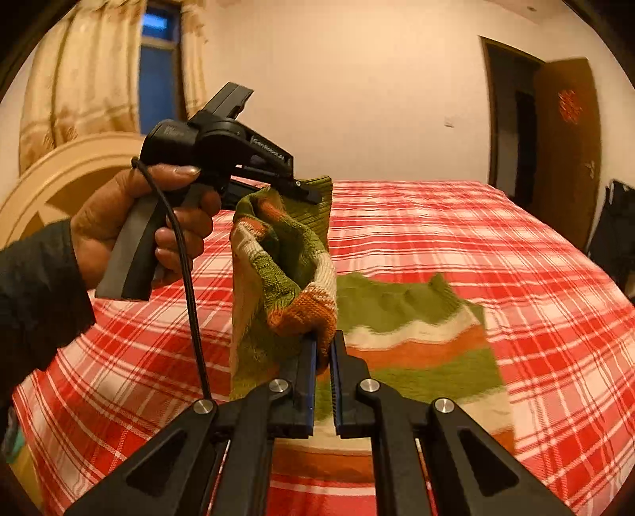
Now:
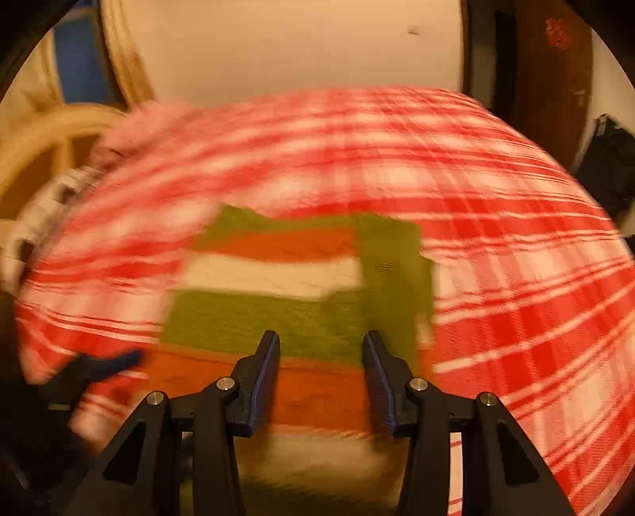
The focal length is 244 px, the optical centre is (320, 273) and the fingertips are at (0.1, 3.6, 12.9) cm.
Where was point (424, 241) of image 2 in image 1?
[472, 299]
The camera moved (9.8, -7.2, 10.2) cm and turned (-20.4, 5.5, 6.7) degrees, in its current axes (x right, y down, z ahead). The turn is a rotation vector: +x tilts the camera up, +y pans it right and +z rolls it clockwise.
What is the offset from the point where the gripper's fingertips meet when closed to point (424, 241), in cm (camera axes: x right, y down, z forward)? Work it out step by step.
Match in image 1: (472, 299)
Lens distortion: too large to triangulate
Depth ≈ 22.9 cm
Right of the camera ≈ 10.5 cm
Down from the camera ≈ -3.2 cm
Offset = (right, down, depth) - fingertips = (10.5, -3.2, 22.9) - (0.1, 3.6, 12.9) = (10.4, -6.8, 10.0) cm
Between the fingers? no
